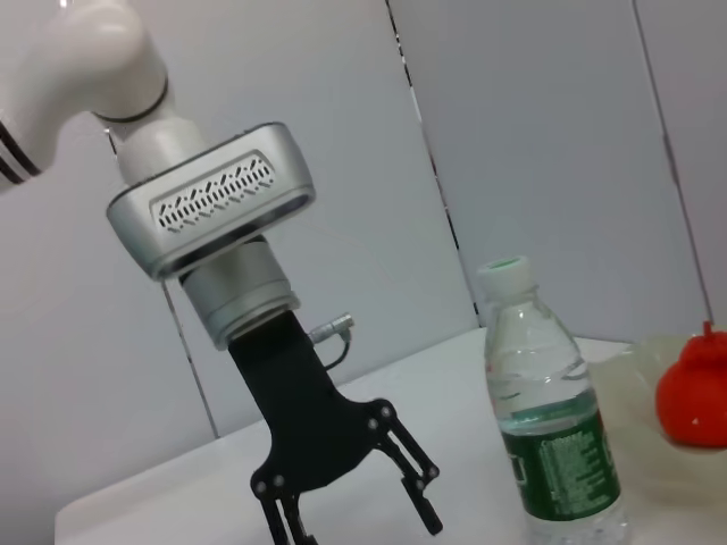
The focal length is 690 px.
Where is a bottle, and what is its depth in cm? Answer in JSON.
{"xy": [550, 453], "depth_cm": 39.7}
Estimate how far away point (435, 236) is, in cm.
98.5
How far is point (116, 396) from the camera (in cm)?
83.1
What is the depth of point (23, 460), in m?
0.80
